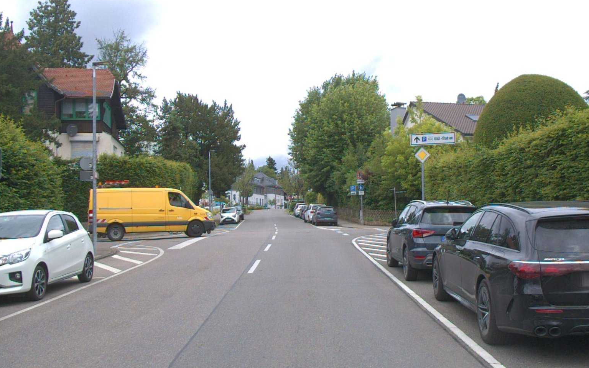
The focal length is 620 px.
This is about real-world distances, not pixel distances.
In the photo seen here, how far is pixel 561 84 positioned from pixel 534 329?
1317 centimetres

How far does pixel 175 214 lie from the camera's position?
29563mm

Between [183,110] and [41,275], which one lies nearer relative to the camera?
[41,275]

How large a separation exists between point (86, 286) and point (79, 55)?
2045 inches

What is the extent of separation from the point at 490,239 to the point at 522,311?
4.97 ft

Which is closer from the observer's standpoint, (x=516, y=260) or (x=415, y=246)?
(x=516, y=260)

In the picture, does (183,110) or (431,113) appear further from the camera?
(183,110)

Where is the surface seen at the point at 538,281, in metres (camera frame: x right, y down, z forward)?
(2.30, 0.87, 5.73)

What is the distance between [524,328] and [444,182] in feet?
59.5

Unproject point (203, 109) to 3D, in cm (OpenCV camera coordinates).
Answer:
(-919, -714, 6272)

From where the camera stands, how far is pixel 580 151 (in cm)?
1183

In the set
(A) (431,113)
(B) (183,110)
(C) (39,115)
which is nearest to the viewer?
(C) (39,115)

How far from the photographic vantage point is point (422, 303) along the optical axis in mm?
9359

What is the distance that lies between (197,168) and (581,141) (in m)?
50.2

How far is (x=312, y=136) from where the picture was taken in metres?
66.6

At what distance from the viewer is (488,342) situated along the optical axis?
6878mm

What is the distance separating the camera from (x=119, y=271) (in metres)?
14.7

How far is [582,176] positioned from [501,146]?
4888 millimetres

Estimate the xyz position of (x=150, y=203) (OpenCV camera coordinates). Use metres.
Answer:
(-6.76, 0.86, 29.29)

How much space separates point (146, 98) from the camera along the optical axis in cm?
6751

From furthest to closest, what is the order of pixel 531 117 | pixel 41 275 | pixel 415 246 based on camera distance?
pixel 531 117, pixel 415 246, pixel 41 275

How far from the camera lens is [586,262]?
5.71 m

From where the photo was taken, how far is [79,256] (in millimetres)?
12346
